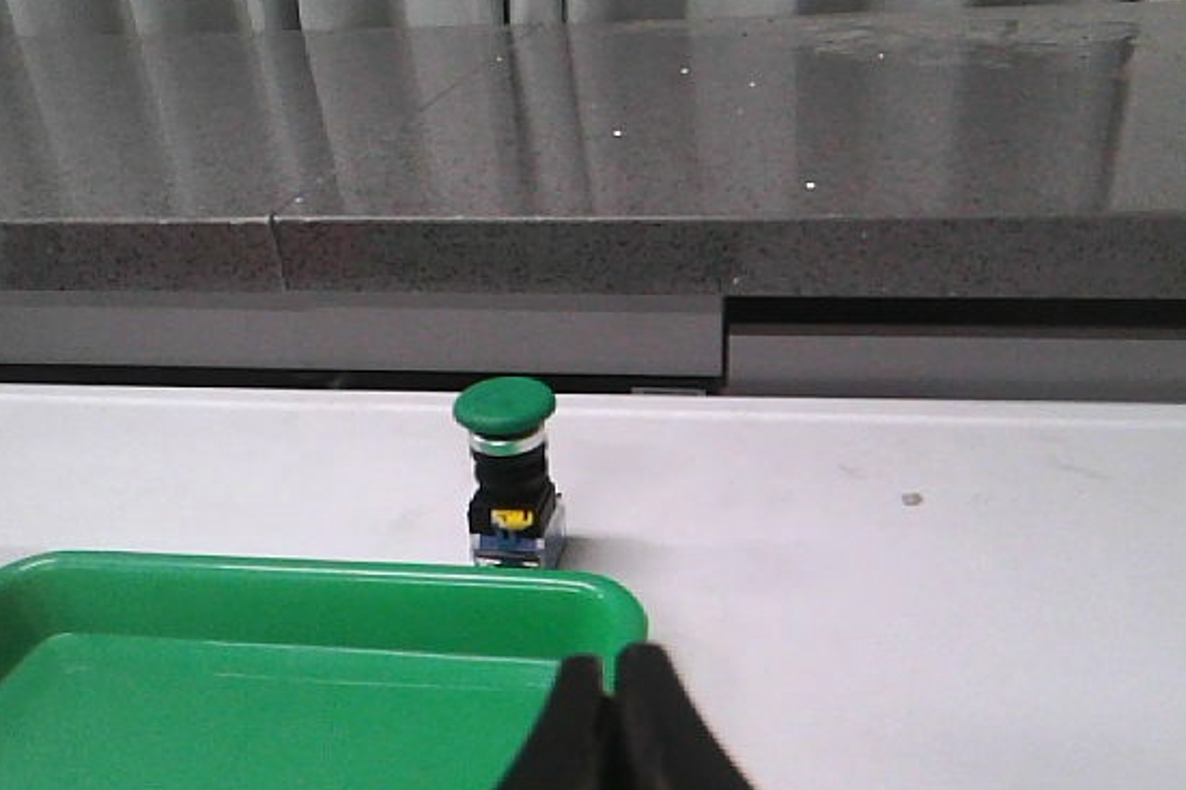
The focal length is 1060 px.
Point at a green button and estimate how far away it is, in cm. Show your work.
Location: (502, 407)
Edges: (455, 407), (554, 407)
Apparent size = 554 - 455 = 99 px
Real size ~ 3.6 cm
Depth = focal length * real size / apparent size = 1060 * 3.6 / 99 = 38.5 cm
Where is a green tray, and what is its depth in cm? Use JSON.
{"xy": [201, 763], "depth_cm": 34.5}
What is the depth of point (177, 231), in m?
0.538
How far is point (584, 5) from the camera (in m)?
1.097
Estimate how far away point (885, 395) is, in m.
0.543
